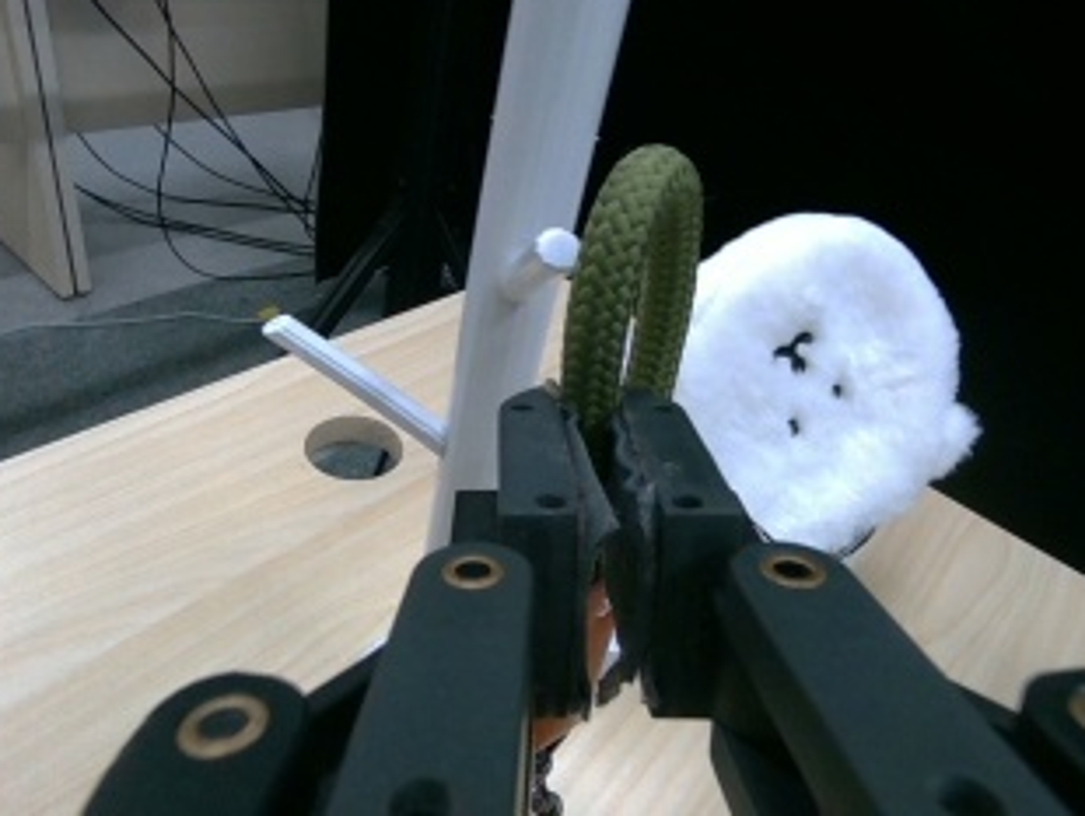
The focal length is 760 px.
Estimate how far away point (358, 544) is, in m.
0.339
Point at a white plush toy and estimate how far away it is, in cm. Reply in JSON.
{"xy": [817, 393], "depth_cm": 30.1}
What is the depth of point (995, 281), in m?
0.746
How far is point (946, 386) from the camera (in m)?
0.308
